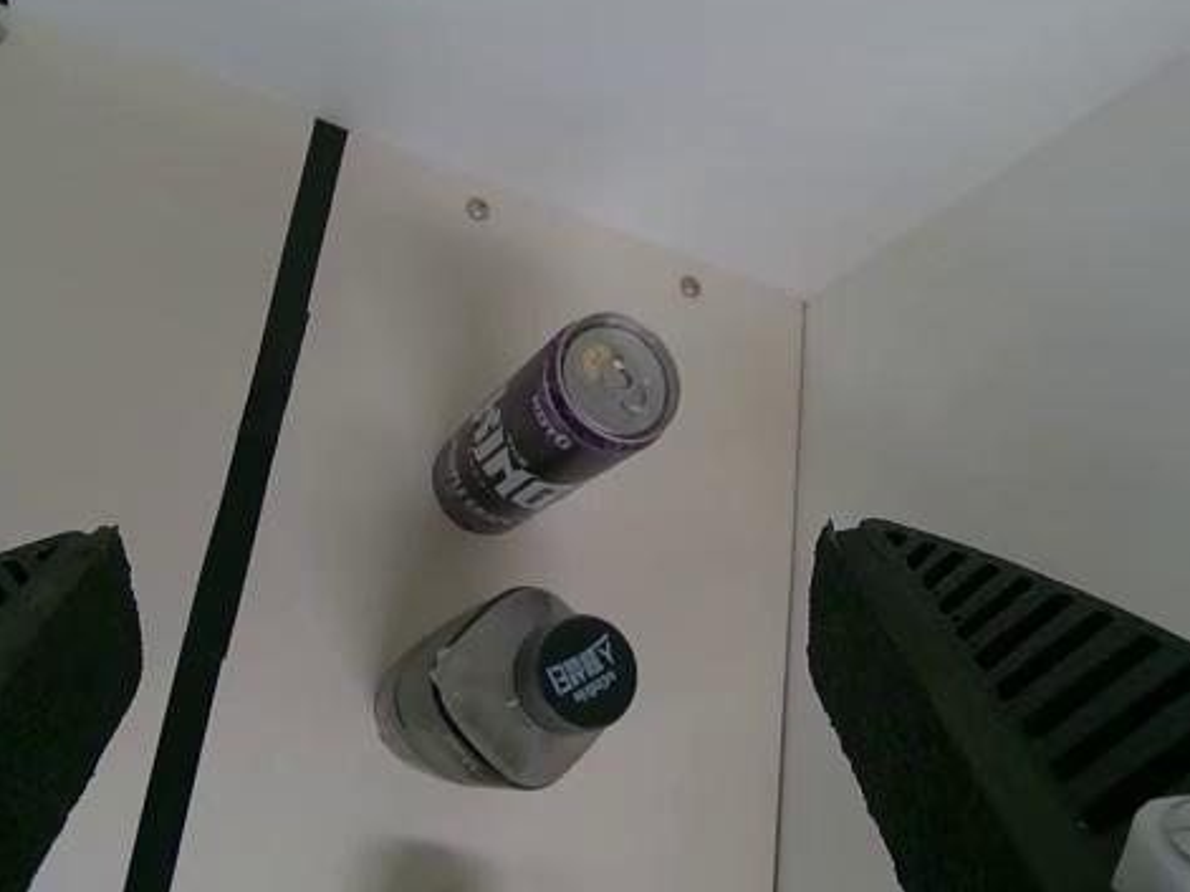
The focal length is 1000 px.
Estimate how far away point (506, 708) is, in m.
0.350
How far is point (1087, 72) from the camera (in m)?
0.449
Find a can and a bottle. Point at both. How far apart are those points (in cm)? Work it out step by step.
Can: pixel (589, 400), depth ≈ 38.1 cm
Bottle: pixel (501, 698), depth ≈ 35.0 cm
Offset across the image ≈ 11.2 cm
Depth offset = 38.1 − 35.0 = 3.1 cm
Distance = √(offset across the image² + depth offset²) = √(11.2² + 3.1²) = 11.6 cm
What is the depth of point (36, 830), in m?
0.082
